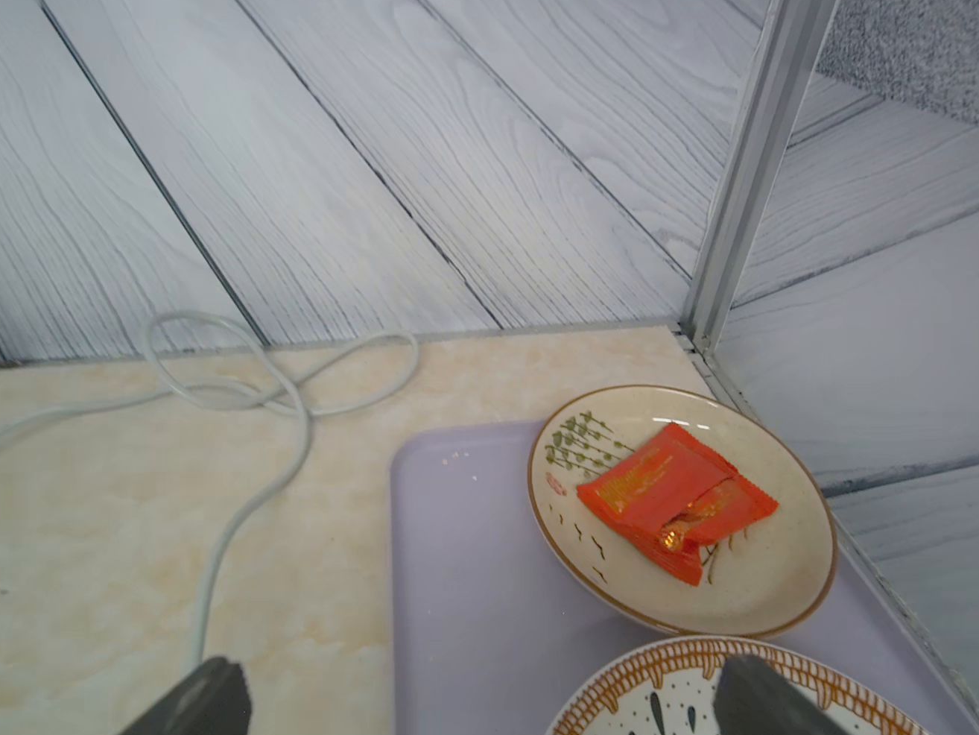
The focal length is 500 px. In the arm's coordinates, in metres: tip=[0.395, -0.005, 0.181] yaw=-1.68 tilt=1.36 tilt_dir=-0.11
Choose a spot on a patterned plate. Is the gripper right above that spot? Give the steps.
Patterned plate: at (618, 705)
Where the gripper would land: below the image
Gap right in the image ≈ 0.057 m
Gap up in the image ≈ 0.041 m
Image right, in the arm's axes = (cos(yaw), sin(yaw)) = (cos(-1.68), sin(-1.68)) = (-0.109, -0.994)
Image up, in the arm's axes = (-sin(yaw), cos(yaw)) = (0.994, -0.109)
Move = gap right × image right + gap up × image up = 0.057 × (-0.109, -0.994) + 0.041 × (0.994, -0.109) = (0.035, -0.061) m
Goal = tip + move = (0.395, -0.005) + (0.035, -0.061) = (0.430, -0.066) m
Length of the move = √(0.035² + (-0.061)²) = 0.070 m
Lined up (within 0.02 m)? 0.070 ≥ 0.02, so no
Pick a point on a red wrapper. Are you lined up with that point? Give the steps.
Red wrapper: at (676, 500)
Where the gripper would land: below the image
Gap right in the image ≈ 0.112 m
Gap up in the image ≈ 0.144 m
Image right, in the arm's axes = (cos(yaw), sin(yaw)) = (cos(-1.68), sin(-1.68)) = (-0.109, -0.994)
Image up, in the arm's axes = (-sin(yaw), cos(yaw)) = (0.994, -0.109)
Move = gap right × image right + gap up × image up = 0.112 × (-0.109, -0.994) + 0.144 × (0.994, -0.109) = (0.131, -0.127) m
Goal = tip + move = (0.395, -0.005) + (0.131, -0.127) = (0.526, -0.132) m
Length of the move = √(0.131² + (-0.127)²) = 0.182 m
Lined up (within 0.02 m)? 0.182 ≥ 0.02, so no
